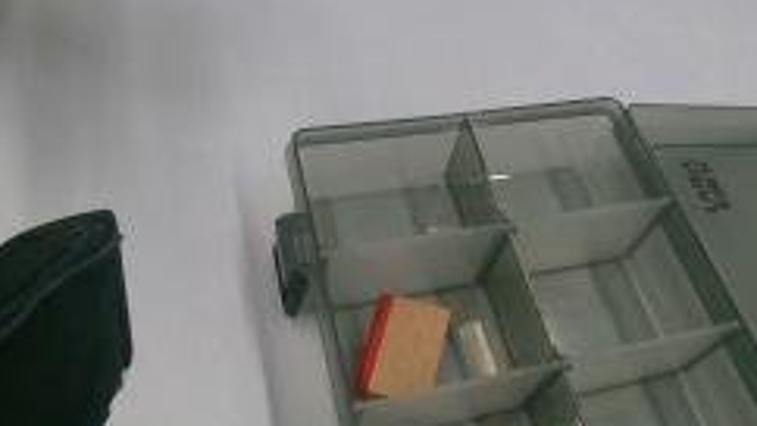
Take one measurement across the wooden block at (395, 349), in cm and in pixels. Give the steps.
Actual size ≈ 2.4 cm
Edge pixels: (369, 343), (439, 360)
Size in pixels = √((439 - 369)² + (360 - 343)²) = 72 px
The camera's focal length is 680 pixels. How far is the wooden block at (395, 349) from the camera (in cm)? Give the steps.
Distance from the camera = focal length × actual size / size in pixels = 680 × 2.4 / 72 = 22.7 cm
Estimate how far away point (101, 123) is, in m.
0.276
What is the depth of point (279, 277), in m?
0.231
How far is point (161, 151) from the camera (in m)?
0.272
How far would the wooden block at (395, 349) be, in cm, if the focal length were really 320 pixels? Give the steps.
Distance from the camera = focal length × actual size / size in pixels = 320 × 2.4 / 72 = 10.7 cm
